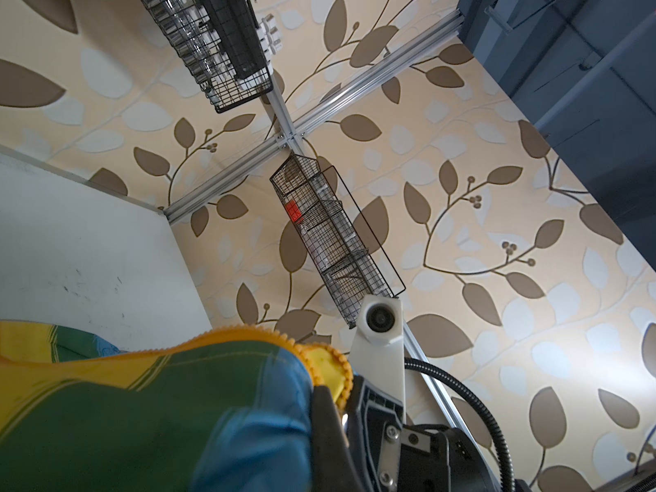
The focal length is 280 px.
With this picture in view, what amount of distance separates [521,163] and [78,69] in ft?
2.964

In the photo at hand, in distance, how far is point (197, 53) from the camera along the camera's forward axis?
0.299m

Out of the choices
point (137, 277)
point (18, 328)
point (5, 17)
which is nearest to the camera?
point (18, 328)

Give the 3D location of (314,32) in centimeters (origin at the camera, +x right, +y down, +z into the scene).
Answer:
(-2.9, -40.9, 56.1)

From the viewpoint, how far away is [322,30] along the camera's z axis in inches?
22.45

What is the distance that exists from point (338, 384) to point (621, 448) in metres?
0.817

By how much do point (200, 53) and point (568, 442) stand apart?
0.923 metres

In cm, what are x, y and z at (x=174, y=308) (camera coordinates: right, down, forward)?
(-32.9, 12.5, 56.6)

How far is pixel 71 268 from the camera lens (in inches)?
15.48

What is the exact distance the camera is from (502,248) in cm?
67.9

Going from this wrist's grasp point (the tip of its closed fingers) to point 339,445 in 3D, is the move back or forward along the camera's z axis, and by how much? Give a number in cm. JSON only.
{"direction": "back", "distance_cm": 2.7}

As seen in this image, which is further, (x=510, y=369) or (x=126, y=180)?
(x=510, y=369)

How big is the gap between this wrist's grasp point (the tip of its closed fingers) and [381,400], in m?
0.098

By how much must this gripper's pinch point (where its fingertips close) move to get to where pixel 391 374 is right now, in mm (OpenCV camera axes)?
(55, 42, 121)

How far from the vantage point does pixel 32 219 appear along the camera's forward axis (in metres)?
0.373

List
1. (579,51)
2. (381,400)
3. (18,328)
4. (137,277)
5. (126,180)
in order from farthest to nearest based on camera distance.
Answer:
(579,51)
(126,180)
(137,277)
(18,328)
(381,400)

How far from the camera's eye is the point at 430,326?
670mm

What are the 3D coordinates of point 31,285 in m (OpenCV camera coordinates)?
(-0.384, 0.048, 0.331)

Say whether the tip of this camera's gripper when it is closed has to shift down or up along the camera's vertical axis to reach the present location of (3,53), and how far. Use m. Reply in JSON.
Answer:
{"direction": "up", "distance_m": 0.281}

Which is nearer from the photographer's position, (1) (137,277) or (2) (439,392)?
(1) (137,277)

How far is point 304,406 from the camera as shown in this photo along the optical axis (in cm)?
8.0

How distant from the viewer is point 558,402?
61.8cm

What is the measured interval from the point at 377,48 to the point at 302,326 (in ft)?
2.267

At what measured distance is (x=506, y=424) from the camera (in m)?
0.622

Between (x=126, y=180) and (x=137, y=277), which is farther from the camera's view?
(x=126, y=180)

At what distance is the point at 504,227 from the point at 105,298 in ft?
2.740

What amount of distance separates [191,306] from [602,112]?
3.242 metres
